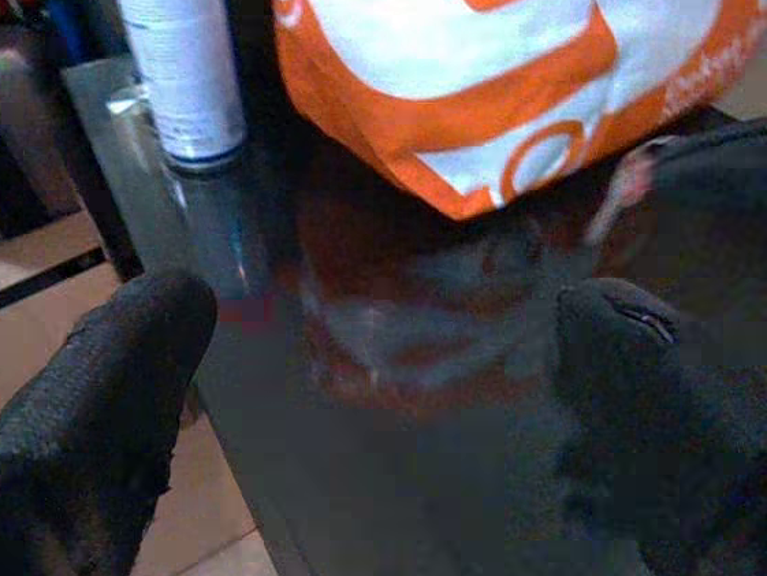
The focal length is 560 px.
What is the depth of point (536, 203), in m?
0.35
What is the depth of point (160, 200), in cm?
37.5
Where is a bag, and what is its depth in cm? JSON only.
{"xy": [483, 60], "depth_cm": 25.9}
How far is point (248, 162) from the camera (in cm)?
39.3
